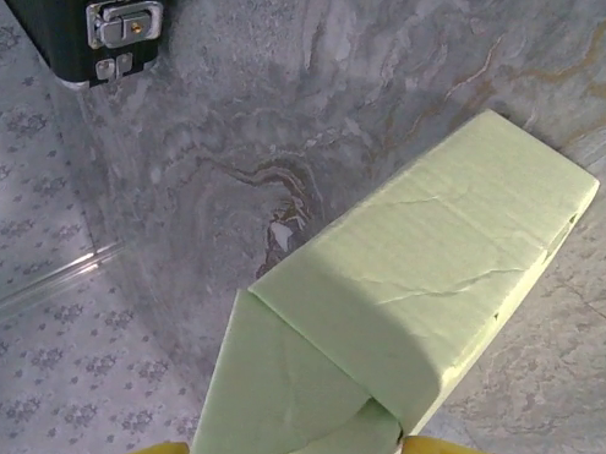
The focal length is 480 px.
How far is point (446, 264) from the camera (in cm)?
10.6
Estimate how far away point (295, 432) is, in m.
0.083
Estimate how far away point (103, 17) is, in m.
0.235
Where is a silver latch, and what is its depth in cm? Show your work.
Position in the image: (116, 23)
Edges: (87, 29), (161, 16)
Size in the image = sqrt((161 - 87)^2 + (29 - 16)^2) = 75 px
Physical size: about 3.8 cm
Distance = focal length * physical size / size in the image = 480 * 3.8 / 75 = 24.3 cm
